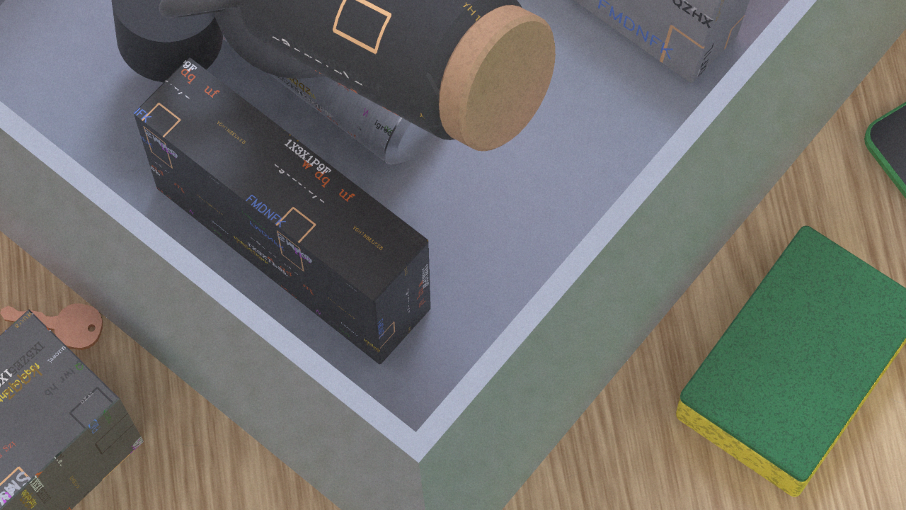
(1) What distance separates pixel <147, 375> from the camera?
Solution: 108.3 cm.
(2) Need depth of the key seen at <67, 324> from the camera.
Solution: 109.0 cm.
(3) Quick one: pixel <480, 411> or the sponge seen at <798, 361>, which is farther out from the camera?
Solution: The sponge seen at <798, 361>.
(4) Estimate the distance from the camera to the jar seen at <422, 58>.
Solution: 87.9 cm.
